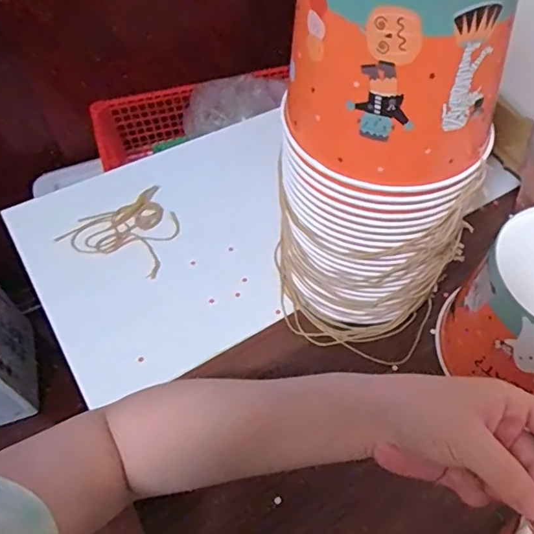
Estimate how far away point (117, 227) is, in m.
0.54
